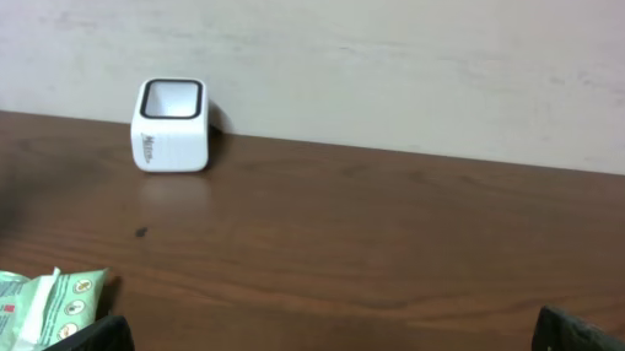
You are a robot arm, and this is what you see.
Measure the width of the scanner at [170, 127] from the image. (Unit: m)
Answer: Roughly 0.089 m.
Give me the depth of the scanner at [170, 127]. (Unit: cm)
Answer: I'd estimate 46.9 cm.
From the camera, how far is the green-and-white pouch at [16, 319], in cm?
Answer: Its depth is about 25.9 cm.
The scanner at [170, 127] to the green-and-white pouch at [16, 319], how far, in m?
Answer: They're about 0.268 m apart.
